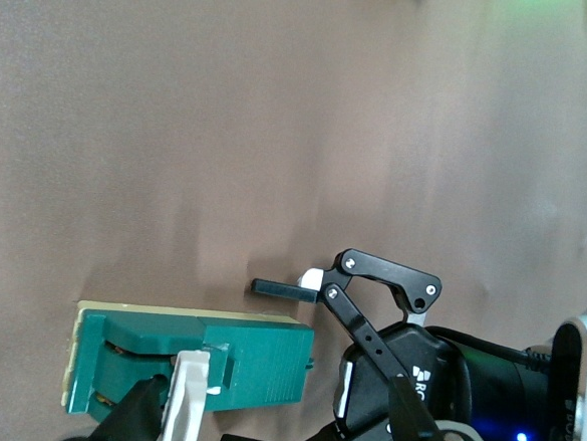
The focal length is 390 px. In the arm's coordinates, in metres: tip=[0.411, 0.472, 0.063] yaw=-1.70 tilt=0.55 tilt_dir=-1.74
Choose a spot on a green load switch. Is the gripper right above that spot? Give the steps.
Green load switch: pixel (123, 344)
Where the gripper would land: (239, 352)
Error right in the image ≈ -0.054 m
Error up in the image ≈ 0.020 m
Image right, in the arm's axes = (cos(yaw), sin(yaw)) = (cos(-1.70), sin(-1.70)) = (-0.129, -0.992)
Image up, in the arm's axes = (-sin(yaw), cos(yaw)) = (0.992, -0.129)
Move = error right · image right + error up · image up = -0.054 · (-0.129, -0.992) + 0.020 · (0.992, -0.129) = (0.027, 0.051) m
Target = tip + move = (0.411, 0.472) + (0.027, 0.051) = (0.438, 0.523) m
Length of the move = √(0.027² + 0.051²) = 0.058 m
Lined up (within 0.02 m)? 0.058 ≥ 0.02, so no
